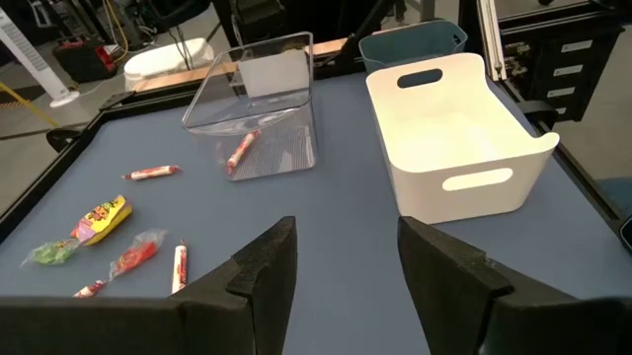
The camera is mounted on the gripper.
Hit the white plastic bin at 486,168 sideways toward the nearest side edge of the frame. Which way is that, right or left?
Right.
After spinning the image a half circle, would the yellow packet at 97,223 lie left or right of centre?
Right.
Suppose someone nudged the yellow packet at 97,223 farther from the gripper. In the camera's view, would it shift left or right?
Left.
